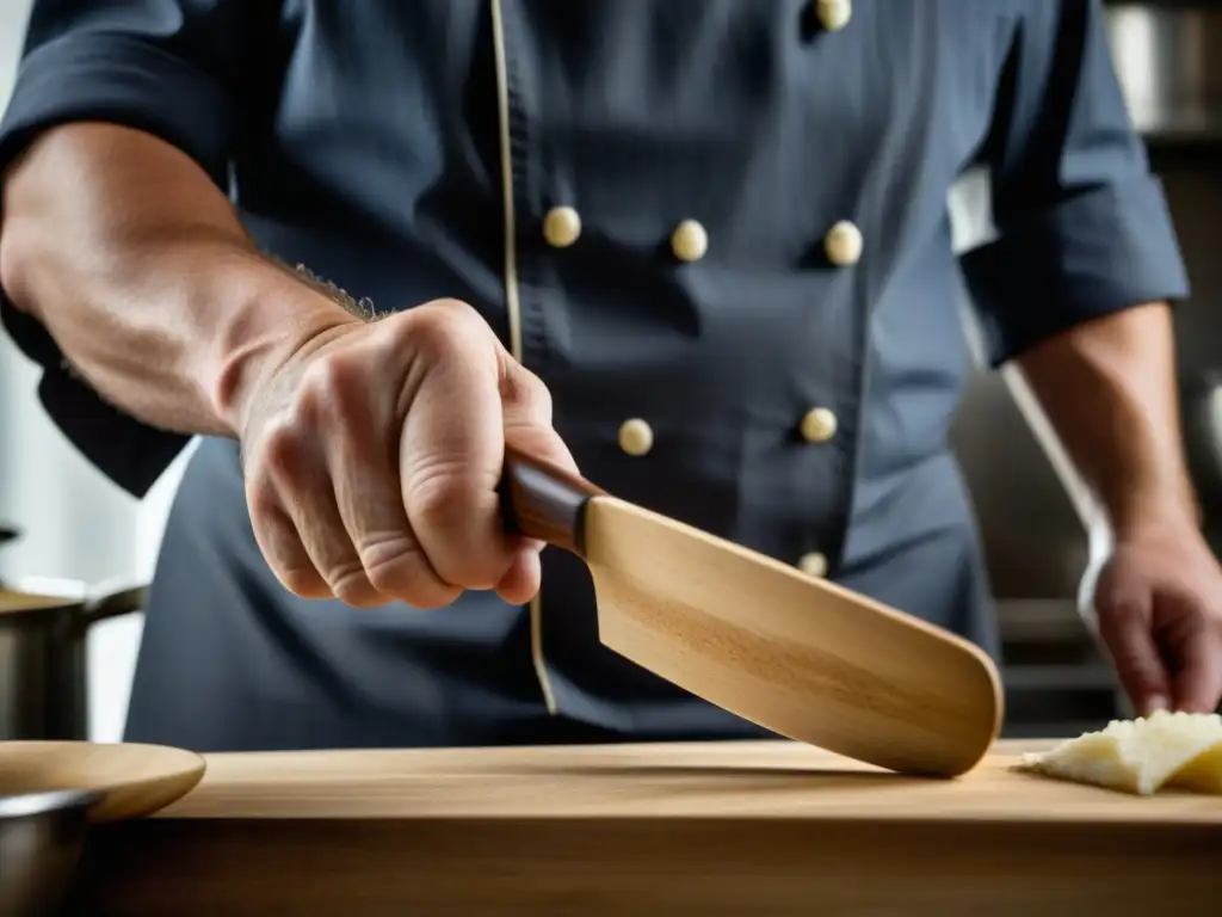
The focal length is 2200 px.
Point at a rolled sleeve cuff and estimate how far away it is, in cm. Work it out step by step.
Position in the image: (1077, 264)
Endpoints: (979, 308), (1170, 222)
Apparent span = √((1170 - 979)² + (308 - 222)²) = 209 px
True span ≈ 12.5 cm
Distance = focal length · true span / apparent span = 2200 · 12.5 / 209 = 131.6 cm
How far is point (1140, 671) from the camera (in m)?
1.166
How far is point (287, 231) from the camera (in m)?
1.150
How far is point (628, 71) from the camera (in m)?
1.115
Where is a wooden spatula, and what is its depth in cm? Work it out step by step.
Position in the image: (766, 633)
Endpoints: (506, 502), (989, 744)
Apparent span = √((989 - 506)² + (744 - 502)²) = 540 px
True span ≈ 21.3 cm
Distance = focal length · true span / apparent span = 2200 · 21.3 / 540 = 86.8 cm
